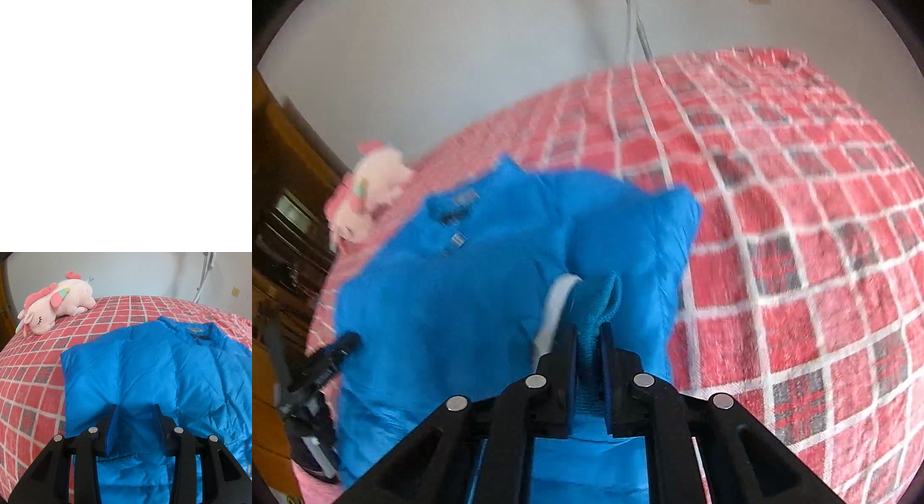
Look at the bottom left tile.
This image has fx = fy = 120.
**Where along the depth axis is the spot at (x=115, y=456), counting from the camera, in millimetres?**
96mm

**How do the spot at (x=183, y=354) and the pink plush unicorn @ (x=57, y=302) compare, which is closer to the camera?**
the spot at (x=183, y=354)

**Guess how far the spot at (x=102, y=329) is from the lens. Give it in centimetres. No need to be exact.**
28cm

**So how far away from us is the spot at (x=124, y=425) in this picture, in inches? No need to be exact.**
4in

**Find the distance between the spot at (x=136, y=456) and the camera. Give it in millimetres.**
96mm

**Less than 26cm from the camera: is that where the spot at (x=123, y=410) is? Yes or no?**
yes

